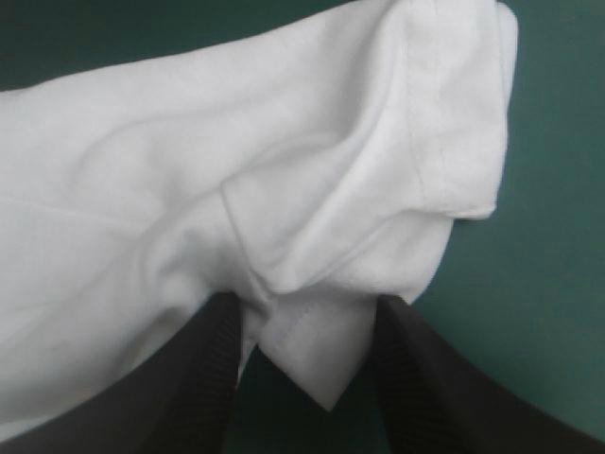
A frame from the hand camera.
(1) What depth does the camera see the spot at x=305, y=316 at?
Solution: 12.5 cm.
(2) What depth does the camera see the spot at x=234, y=59 at?
Solution: 13.6 cm.
(3) What depth does the camera see the spot at x=525, y=278 at?
Solution: 13.0 cm.
(4) What depth does the camera see the spot at x=150, y=434 at?
Solution: 6.2 cm.
(5) What depth does the camera see the spot at x=447, y=160 at?
Solution: 12.2 cm.
(6) What depth does the camera see the spot at x=186, y=133 at?
Solution: 12.9 cm.
(7) Compute the depth of the spot at x=321, y=373 in camera coordinates.
Solution: 12.6 cm.
